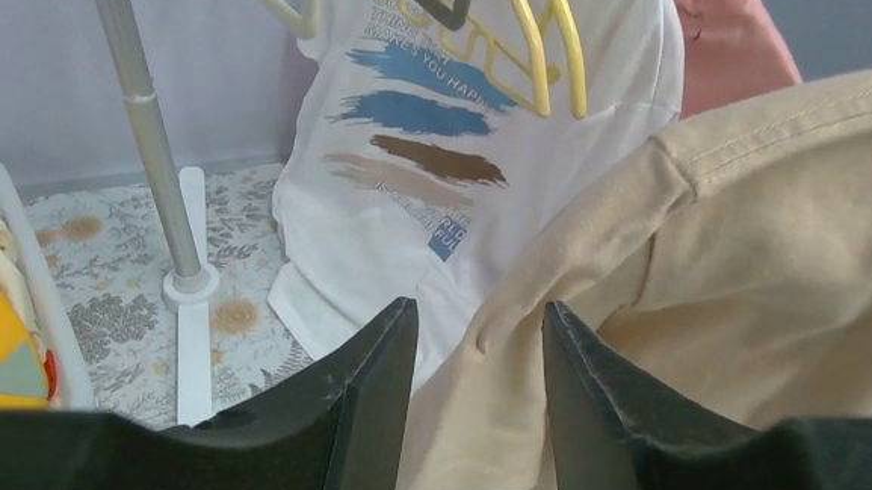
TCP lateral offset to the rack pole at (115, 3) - 25 cm to the left
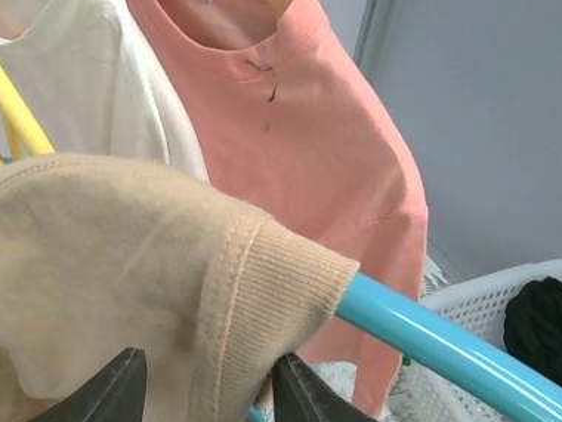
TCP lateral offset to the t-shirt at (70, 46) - 7 cm to the left
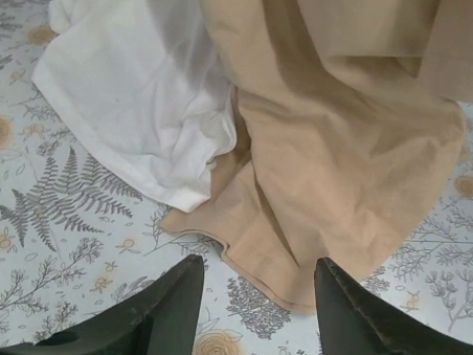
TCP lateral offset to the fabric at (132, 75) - 14 cm to the left
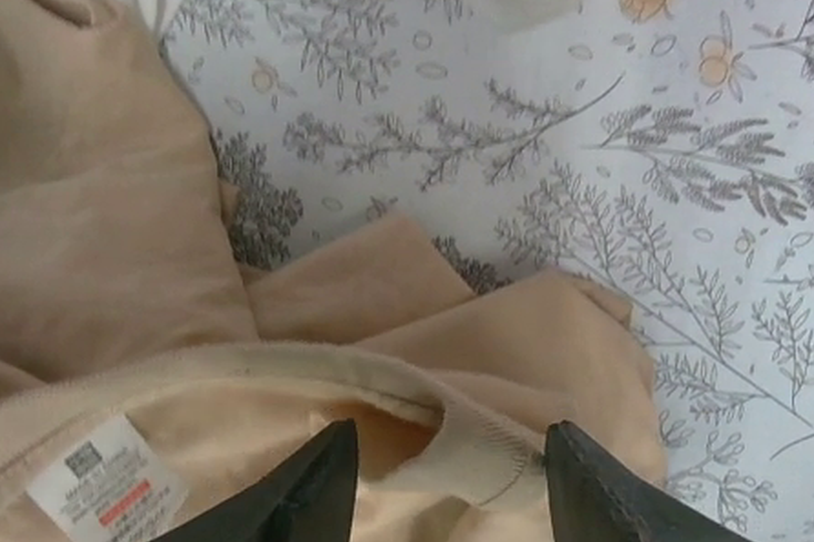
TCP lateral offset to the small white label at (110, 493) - 7 cm to the left
